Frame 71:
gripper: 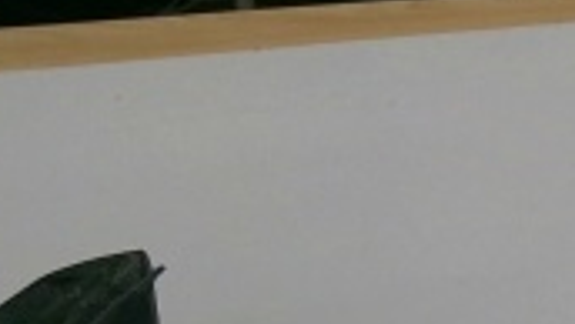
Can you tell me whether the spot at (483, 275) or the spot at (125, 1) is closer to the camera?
the spot at (483, 275)
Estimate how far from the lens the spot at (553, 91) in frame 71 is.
399 mm
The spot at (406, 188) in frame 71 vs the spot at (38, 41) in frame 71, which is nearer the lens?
the spot at (406, 188) in frame 71
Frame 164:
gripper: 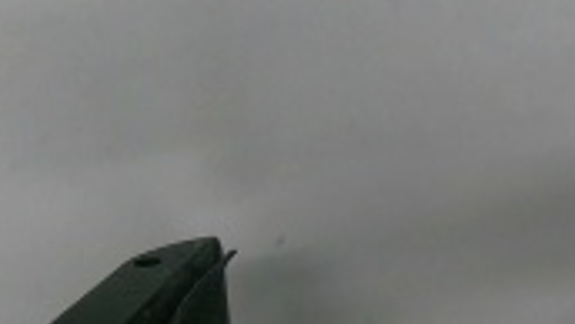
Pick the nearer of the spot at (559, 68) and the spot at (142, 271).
the spot at (142, 271)
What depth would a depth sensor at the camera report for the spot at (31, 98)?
117 mm
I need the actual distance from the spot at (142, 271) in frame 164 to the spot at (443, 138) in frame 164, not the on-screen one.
51 mm
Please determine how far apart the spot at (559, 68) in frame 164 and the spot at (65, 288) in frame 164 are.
85 mm
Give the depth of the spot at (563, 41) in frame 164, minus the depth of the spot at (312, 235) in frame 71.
-194 mm
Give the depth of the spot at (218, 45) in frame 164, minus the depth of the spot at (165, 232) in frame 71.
-192 mm
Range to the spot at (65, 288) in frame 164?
122 mm
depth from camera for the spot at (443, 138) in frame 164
112 mm
